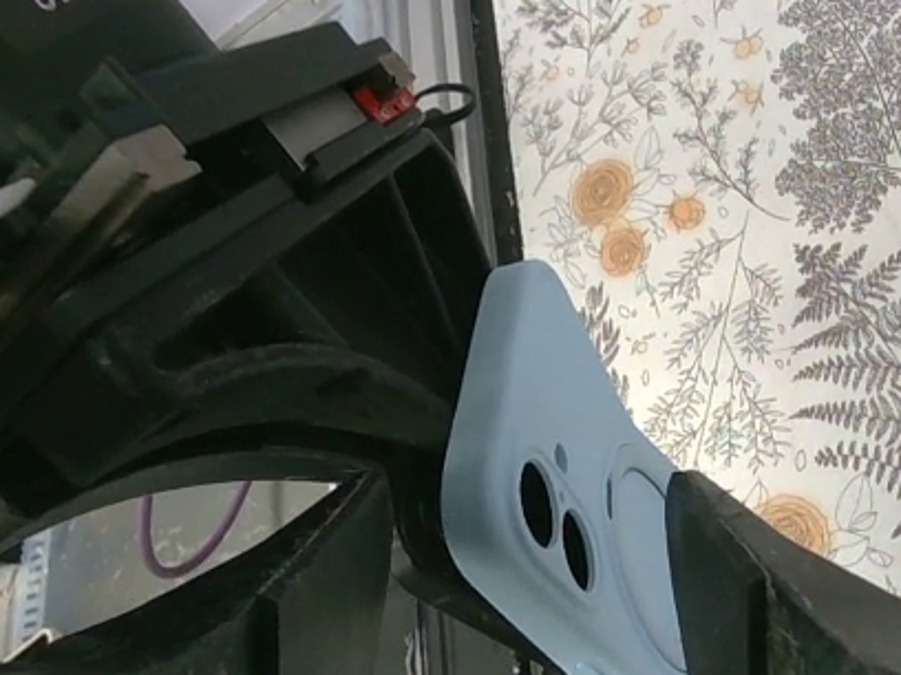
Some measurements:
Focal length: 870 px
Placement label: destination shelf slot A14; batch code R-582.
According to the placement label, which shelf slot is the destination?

The destination shelf slot is A14.

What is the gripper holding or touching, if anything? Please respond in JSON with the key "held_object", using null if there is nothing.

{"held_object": "light blue phone case"}

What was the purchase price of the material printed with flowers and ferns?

The price of the floral-printed material cannot be determined from the photo.

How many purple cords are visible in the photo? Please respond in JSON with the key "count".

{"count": 1}

